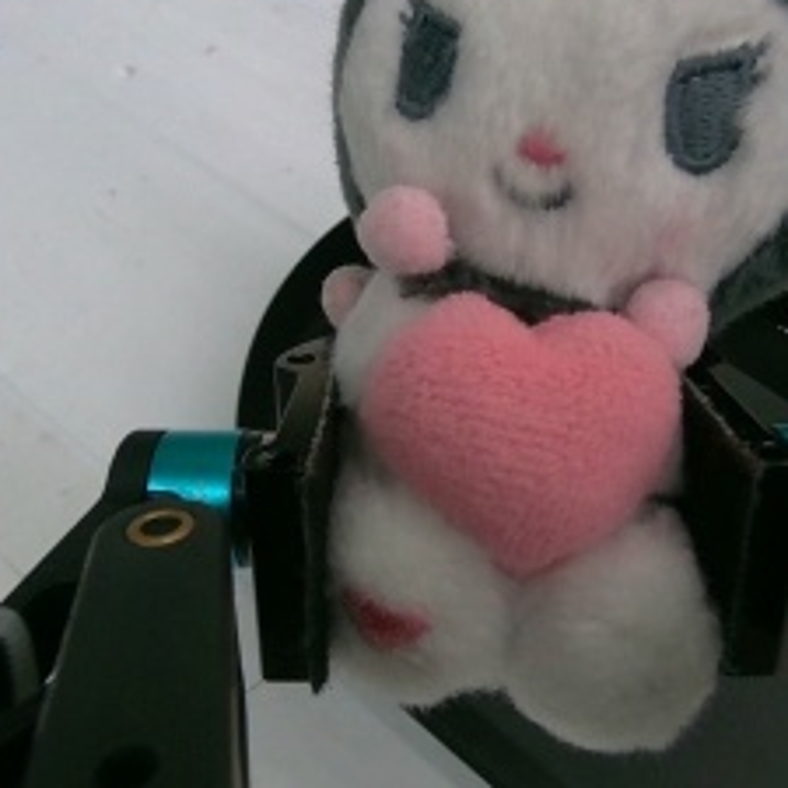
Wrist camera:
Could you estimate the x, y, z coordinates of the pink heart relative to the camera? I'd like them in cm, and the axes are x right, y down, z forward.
(1.1, 0.6, 7.4)

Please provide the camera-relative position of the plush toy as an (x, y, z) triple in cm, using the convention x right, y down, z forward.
(1.5, -0.4, 8.0)

